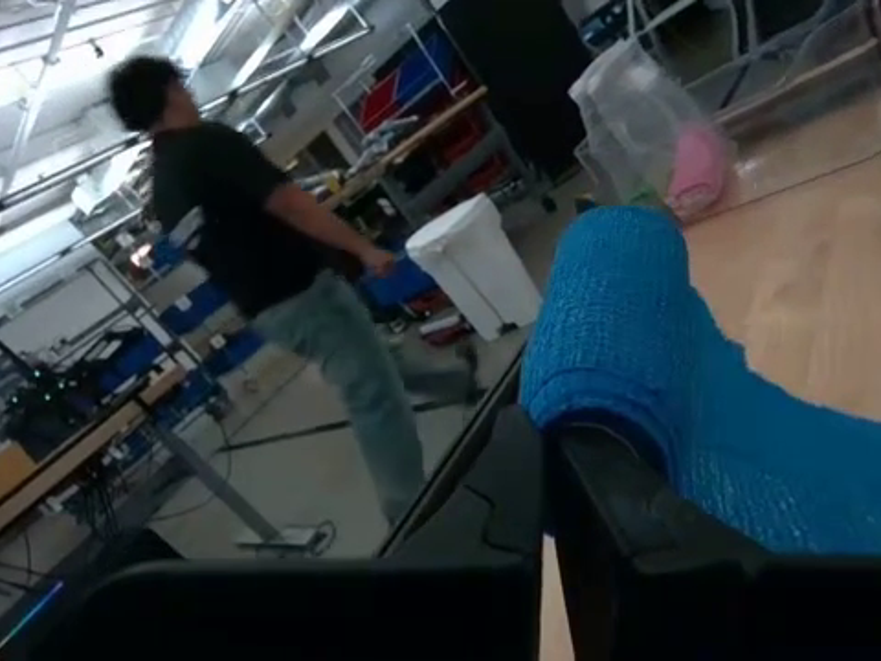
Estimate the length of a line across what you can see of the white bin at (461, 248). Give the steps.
Actual span ≈ 36.9 cm
Edges: (444, 289), (515, 254)
Span in the image = √((515 - 444)² + (289 - 254)²) = 79 px
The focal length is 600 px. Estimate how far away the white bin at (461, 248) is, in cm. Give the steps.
Distance = focal length · actual span / span in the image = 600 · 36.9 / 79 = 280.3 cm
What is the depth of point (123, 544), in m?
1.72
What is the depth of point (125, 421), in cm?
189.6
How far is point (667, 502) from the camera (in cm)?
7.0
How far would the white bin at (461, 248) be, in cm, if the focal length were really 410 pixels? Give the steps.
Distance = focal length · actual span / span in the image = 410 · 36.9 / 79 = 191.5 cm
